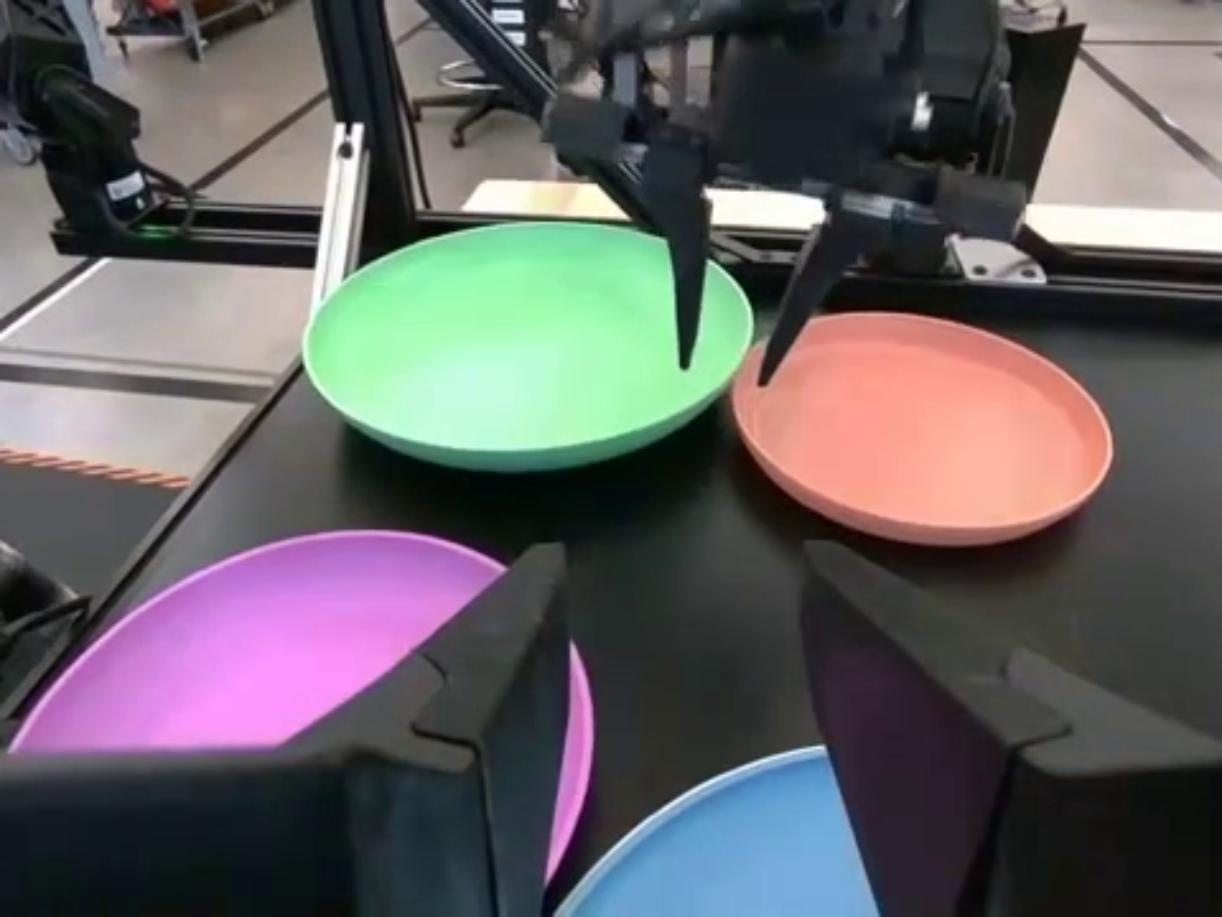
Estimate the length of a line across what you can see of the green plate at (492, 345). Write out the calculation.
Actual size ≈ 24.0 cm
Edge pixels: (304, 346), (747, 346)
Apparent size = 747 − 304 = 443 px
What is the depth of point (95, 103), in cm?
55.9
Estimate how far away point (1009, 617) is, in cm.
33.8
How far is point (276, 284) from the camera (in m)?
2.493
